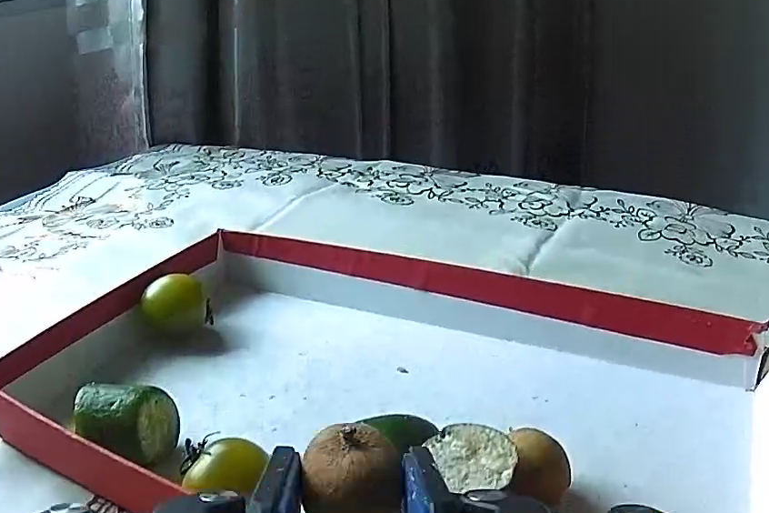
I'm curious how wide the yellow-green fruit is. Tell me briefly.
Roughly 3.6cm.
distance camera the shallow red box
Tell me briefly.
Estimated at 33.4cm.
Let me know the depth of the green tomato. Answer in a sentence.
The green tomato sits about 21.7cm away.
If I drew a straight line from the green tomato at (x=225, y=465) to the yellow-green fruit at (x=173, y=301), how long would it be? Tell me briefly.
Just about 13.9cm.
